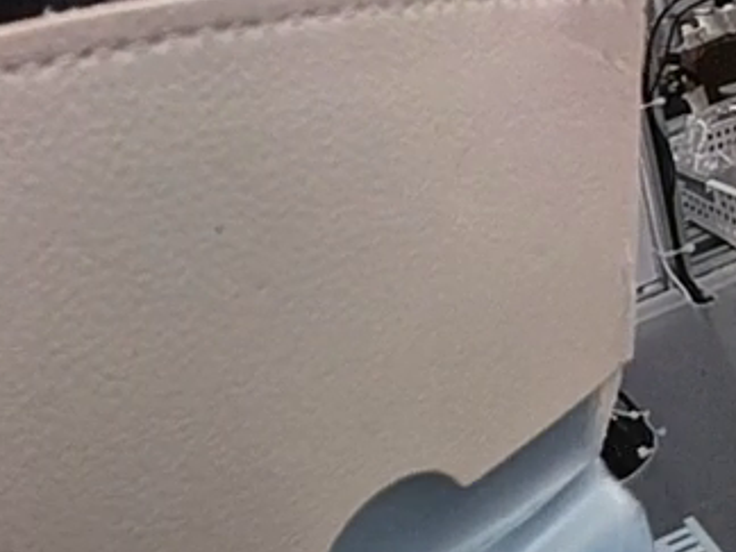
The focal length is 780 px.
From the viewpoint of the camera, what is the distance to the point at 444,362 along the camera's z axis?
8.0cm

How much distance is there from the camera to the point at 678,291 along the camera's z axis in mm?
767

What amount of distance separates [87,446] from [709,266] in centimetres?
84.0

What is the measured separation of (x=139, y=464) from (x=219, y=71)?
3.3 centimetres

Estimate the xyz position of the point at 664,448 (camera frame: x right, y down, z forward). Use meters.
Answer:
(0.233, 0.131, 0.564)

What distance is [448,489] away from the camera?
85 millimetres

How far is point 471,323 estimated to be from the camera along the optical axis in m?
0.082

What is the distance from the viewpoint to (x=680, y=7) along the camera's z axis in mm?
674

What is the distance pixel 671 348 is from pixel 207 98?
696 mm

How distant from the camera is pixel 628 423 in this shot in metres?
0.602

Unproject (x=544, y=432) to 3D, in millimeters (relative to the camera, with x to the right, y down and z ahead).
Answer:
(22, 19, 94)

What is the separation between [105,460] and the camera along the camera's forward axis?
0.059 m

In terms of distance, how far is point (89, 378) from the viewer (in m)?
0.057

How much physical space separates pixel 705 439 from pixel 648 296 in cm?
25.5

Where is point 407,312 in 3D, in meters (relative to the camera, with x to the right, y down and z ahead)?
(0.004, 0.004, 0.076)

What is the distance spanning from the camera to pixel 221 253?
0.206ft
